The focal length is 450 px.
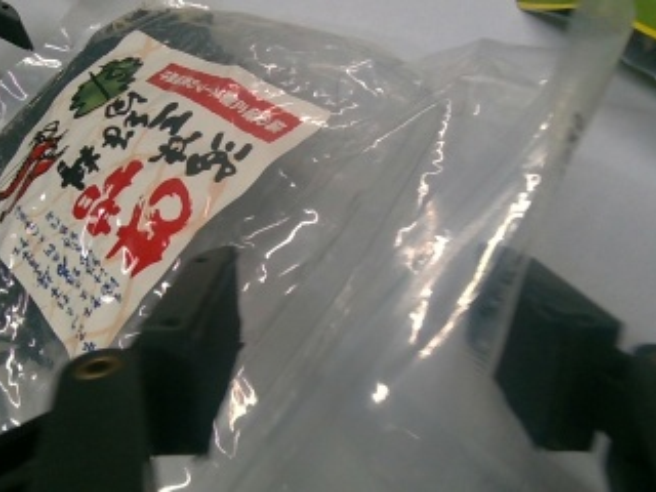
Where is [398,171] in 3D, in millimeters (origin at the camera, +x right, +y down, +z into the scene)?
(16, -17, 104)

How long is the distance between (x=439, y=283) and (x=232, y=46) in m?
0.13

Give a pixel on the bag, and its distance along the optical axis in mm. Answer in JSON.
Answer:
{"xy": [138, 175], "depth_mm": 138}

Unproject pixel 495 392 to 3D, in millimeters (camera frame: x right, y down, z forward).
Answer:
(34, 30, 92)

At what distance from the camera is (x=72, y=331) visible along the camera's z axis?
0.12 m

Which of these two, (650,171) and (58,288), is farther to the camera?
(58,288)

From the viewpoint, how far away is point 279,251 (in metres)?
0.12

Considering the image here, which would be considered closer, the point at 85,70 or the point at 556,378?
the point at 556,378

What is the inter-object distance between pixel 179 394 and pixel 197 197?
0.225 ft

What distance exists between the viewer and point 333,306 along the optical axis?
0.301 ft

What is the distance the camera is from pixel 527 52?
0.14m

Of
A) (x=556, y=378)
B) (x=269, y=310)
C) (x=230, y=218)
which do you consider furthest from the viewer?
(x=230, y=218)

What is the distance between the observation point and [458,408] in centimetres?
9.5

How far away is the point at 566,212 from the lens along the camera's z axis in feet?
0.37

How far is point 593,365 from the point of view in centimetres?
6.4

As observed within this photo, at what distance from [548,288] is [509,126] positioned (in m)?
0.06

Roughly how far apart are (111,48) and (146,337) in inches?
6.76

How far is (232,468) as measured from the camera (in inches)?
3.61
